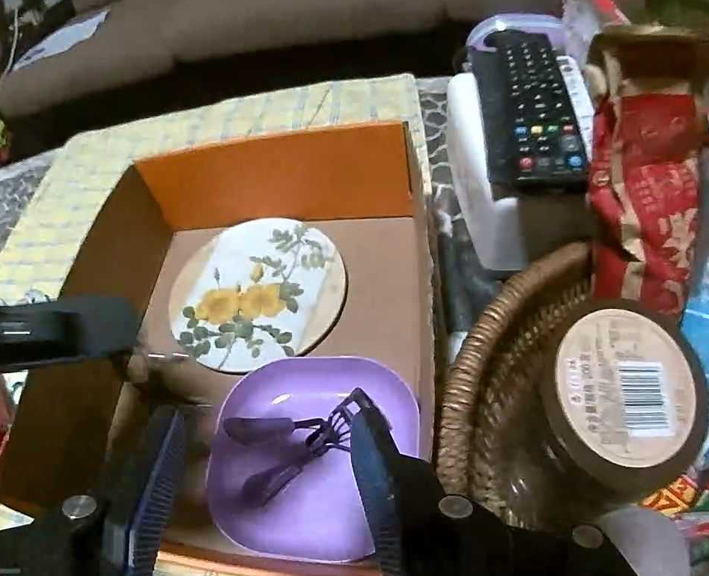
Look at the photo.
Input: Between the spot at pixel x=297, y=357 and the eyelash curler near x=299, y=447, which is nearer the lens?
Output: The nearer one is the eyelash curler near x=299, y=447.
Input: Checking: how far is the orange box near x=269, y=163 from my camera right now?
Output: Maybe 36.4 cm.
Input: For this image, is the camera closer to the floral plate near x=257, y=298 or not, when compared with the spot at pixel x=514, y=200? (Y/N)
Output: N
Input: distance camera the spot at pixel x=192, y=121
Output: About 56.3 cm.
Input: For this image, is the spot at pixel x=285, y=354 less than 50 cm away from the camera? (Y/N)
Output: Y
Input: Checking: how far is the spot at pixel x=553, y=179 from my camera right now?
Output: Roughly 24.2 cm from the viewpoint.
